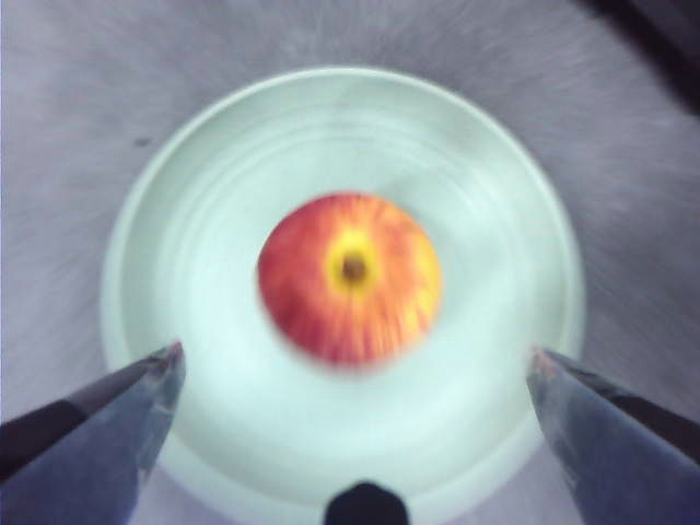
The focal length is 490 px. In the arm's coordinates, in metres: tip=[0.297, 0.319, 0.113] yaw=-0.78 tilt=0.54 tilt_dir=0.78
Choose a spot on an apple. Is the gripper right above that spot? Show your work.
Apple: pixel (350, 278)
Spot straight below the gripper: (356, 353)
Offset right in the image ≈ -0.003 m
Offset up in the image ≈ 0.025 m
Image right, in the arm's axes = (cos(yaw), sin(yaw)) = (cos(-0.78), sin(-0.78)) = (0.711, -0.703)
Image up, in the arm's axes = (-sin(yaw), cos(yaw)) = (0.703, 0.711)
Move = offset right × image right + offset up × image up = -0.003 × (0.711, -0.703) + 0.025 × (0.703, 0.711) = (0.015, 0.020) m
Target = tip + move = (0.297, 0.319) + (0.015, 0.020) = (0.312, 0.339) m
Distance to move = √(0.015² + 0.020²) = 0.025 m
Lined up (within 0.02 m)? 0.025 ≥ 0.02, so no
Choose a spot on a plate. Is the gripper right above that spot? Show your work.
Plate: pixel (219, 196)
Spot straight below the gripper: (356, 353)
Offset right in the image ≈ -0.067 m
Offset up in the image ≈ 0.074 m
Image right, in the arm's axes = (cos(yaw), sin(yaw)) = (cos(-0.78), sin(-0.78)) = (0.711, -0.703)
Image up, in the arm's axes = (-sin(yaw), cos(yaw)) = (0.703, 0.711)
Move = offset right × image right + offset up × image up = -0.067 × (0.711, -0.703) + 0.074 × (0.703, 0.711) = (0.004, 0.100) m
Target = tip + move = (0.297, 0.319) + (0.004, 0.100) = (0.301, 0.419) m
Distance to move = √(0.004² + 0.100²) = 0.100 m
Lined up (within 0.02 m)? 0.100 ≥ 0.02, so no
